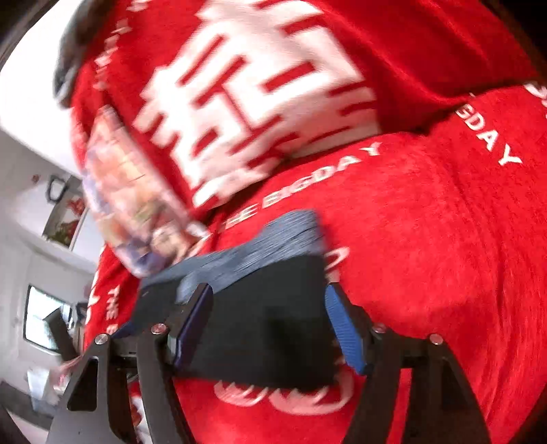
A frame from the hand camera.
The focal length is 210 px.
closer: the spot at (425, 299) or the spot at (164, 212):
the spot at (425, 299)
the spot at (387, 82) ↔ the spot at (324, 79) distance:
85 mm
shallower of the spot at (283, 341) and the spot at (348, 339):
the spot at (348, 339)
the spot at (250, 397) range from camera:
180 mm
